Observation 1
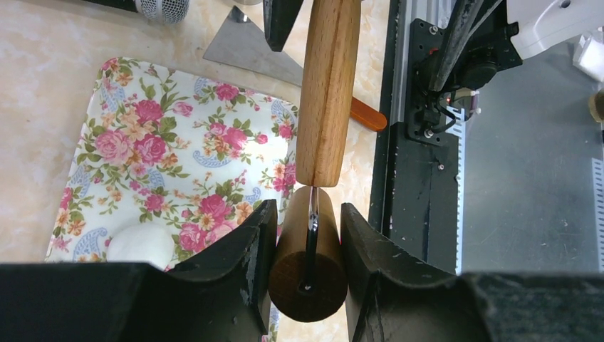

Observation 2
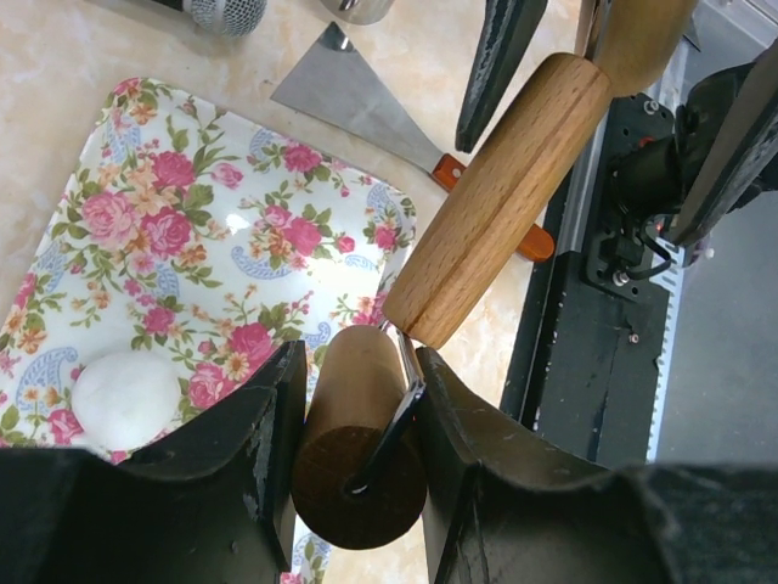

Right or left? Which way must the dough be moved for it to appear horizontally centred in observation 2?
right
